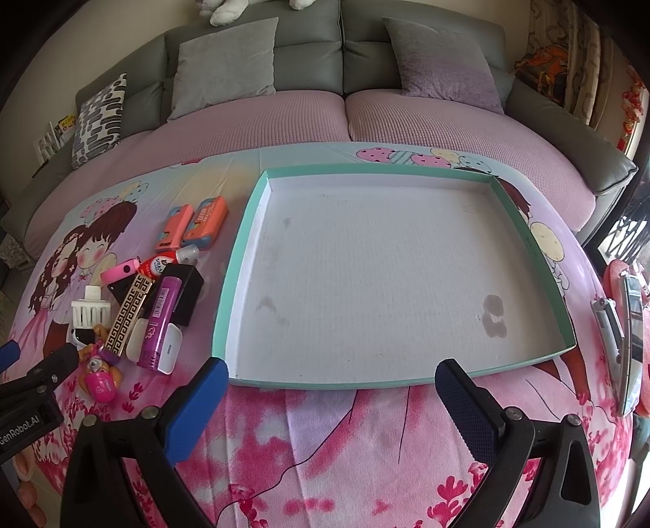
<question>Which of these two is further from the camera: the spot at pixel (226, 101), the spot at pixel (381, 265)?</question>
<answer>spot at pixel (226, 101)</answer>
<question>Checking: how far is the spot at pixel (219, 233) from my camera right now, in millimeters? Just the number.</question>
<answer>255</answer>
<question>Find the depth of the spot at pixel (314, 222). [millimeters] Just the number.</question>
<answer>250</answer>
